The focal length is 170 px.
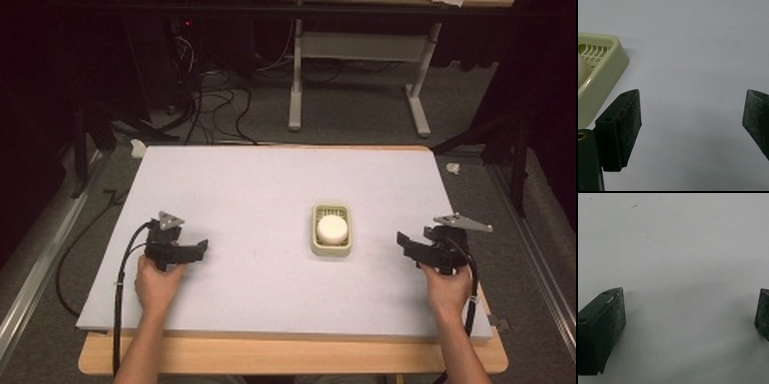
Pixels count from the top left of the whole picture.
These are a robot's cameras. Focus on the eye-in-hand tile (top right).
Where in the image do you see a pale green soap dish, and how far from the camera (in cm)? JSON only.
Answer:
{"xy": [604, 72], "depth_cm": 19.3}

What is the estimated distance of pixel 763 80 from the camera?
18.8cm

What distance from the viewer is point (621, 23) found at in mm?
294

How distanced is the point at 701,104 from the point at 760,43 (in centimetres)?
12.1

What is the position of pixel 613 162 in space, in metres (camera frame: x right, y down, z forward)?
(-0.025, 0.028, 0.072)

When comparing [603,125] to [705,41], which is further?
[705,41]

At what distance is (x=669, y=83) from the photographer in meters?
0.20

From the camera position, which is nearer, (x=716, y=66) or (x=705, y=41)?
(x=716, y=66)

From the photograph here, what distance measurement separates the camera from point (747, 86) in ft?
0.61

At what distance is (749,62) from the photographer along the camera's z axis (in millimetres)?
206

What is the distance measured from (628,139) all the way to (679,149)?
0.281ft

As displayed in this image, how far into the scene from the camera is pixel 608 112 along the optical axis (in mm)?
76

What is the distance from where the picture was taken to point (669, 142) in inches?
6.43

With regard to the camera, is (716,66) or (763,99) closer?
(763,99)

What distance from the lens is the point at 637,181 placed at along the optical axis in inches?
5.81

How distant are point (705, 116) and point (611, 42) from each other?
0.482 feet

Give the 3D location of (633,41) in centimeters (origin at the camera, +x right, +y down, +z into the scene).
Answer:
(-5.9, -8.2, 26.0)

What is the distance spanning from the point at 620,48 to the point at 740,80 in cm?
14.8
